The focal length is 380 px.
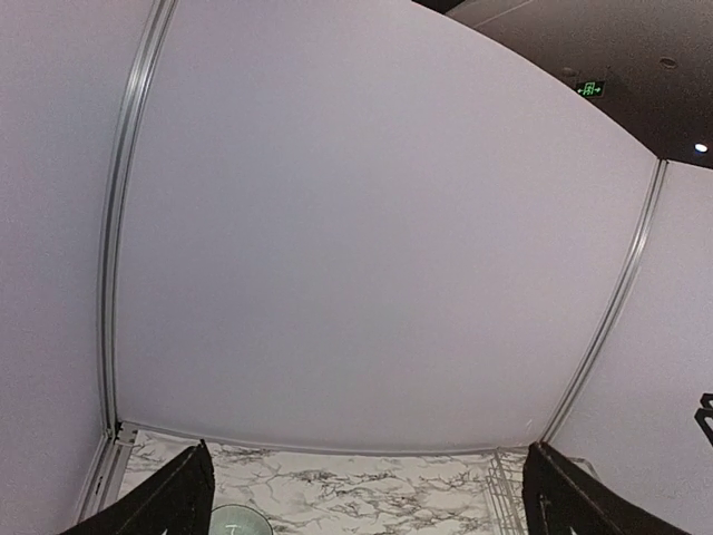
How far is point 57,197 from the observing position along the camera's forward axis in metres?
0.33

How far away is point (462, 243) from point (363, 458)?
0.54 meters

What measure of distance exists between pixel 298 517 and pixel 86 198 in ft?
2.11

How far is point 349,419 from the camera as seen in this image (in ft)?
2.64

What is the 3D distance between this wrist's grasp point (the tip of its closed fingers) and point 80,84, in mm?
468

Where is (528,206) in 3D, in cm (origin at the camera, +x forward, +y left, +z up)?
(73.4, -34.8, 14.4)

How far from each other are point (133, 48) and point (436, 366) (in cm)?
83.3

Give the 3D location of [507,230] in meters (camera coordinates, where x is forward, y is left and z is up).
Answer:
(0.738, -0.298, 0.093)

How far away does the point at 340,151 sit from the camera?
605mm

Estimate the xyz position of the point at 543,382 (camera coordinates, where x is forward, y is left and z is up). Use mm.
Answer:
(939, -501, -301)

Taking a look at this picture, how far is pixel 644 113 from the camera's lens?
1.92m

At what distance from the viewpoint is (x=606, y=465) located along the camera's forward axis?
2.616 ft

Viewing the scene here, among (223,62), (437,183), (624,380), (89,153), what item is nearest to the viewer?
(89,153)

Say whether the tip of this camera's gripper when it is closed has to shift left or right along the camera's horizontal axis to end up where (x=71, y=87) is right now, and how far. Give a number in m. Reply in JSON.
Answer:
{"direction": "left", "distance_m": 0.317}

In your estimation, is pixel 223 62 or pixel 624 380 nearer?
pixel 223 62

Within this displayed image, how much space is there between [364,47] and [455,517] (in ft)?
3.07

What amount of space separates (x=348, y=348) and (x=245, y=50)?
0.58m

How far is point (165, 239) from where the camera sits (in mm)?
579

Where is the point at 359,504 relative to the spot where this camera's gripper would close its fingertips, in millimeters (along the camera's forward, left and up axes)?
(577, 10, -414)

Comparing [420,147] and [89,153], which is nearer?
[89,153]

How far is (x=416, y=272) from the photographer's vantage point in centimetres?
71.8

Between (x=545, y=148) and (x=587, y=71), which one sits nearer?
(x=545, y=148)

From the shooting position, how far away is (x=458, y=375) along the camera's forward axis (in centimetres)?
83.8

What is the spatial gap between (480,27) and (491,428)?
225.0 cm

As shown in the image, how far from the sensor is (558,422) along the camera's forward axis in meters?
1.00

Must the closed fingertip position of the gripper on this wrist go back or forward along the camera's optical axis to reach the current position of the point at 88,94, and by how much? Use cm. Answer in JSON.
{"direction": "forward", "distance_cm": 24.0}

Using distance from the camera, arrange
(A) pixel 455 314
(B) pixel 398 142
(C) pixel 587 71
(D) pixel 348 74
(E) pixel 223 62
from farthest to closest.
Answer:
(C) pixel 587 71, (A) pixel 455 314, (B) pixel 398 142, (D) pixel 348 74, (E) pixel 223 62
